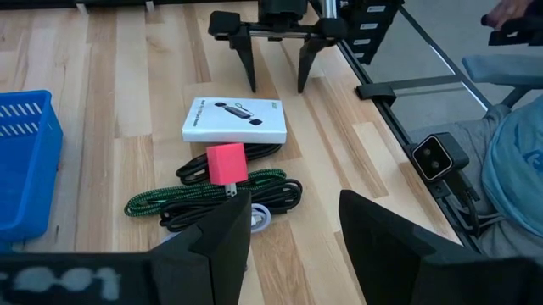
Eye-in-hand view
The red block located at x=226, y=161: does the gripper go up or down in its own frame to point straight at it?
It's down.
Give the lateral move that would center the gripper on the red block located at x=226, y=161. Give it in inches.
About 2.2 in to the left, I think.
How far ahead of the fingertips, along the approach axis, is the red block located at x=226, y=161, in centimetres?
About 15.7 cm along the axis.
